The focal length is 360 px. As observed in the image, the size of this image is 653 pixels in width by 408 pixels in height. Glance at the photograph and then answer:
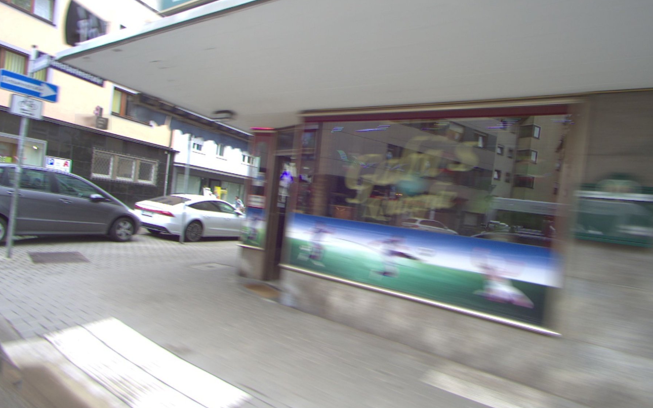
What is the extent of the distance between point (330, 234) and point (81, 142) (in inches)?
733

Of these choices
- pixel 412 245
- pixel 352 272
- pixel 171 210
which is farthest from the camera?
pixel 171 210

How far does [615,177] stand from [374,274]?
233cm

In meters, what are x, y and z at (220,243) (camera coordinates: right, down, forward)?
(-3.42, 1.23, 11.76)

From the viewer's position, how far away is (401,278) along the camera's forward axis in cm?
382

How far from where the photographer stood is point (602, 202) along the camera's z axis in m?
2.91

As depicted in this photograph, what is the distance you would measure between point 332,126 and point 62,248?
6.47 m

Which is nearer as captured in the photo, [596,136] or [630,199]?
[630,199]

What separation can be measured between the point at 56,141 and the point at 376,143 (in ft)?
53.8

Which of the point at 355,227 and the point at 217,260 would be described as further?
the point at 217,260

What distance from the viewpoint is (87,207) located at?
27.3 feet

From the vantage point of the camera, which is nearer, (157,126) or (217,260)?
(157,126)

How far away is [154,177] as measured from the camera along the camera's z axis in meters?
22.2

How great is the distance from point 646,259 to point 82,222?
9680mm

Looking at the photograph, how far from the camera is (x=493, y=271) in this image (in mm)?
3350

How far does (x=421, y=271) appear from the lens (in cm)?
372

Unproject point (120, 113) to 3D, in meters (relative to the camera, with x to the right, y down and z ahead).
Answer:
(-11.19, -4.75, 20.04)

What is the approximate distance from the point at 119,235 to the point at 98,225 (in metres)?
0.55

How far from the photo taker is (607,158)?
2.92 m

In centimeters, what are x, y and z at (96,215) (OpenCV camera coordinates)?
(-535, 27, 852)

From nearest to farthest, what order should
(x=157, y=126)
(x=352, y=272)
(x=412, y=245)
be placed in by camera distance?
(x=412, y=245) → (x=352, y=272) → (x=157, y=126)

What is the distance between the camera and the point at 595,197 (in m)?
2.91

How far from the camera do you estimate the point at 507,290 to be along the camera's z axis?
130 inches
